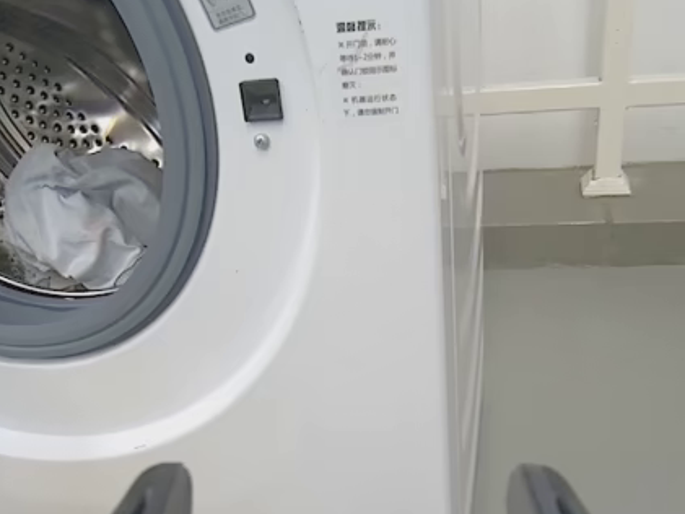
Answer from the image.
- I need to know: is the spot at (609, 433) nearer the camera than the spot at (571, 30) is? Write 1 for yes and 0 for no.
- 1
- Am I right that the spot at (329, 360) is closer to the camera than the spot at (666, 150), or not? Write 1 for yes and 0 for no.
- 1
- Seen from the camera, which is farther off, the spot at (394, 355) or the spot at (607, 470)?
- the spot at (607, 470)
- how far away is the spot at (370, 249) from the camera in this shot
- 43.1 centimetres
